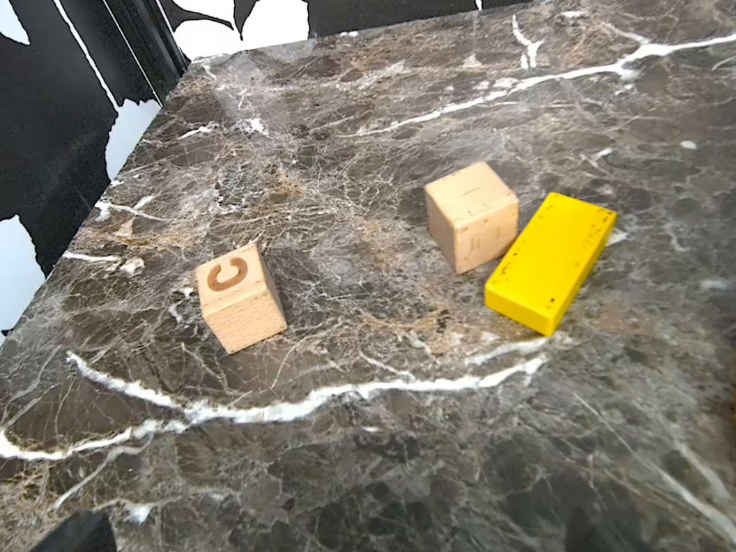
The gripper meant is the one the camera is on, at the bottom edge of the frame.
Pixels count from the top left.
Specify the displacement of the fingertips to the yellow rectangular block located at (546, 265), resolved along the gripper's left-right, up-down and forward-back axes. [meters] Roughly is fine. Answer in JSON. Count right and up and forward as positive. Answer: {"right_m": 0.08, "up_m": 0.00, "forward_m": 0.10}
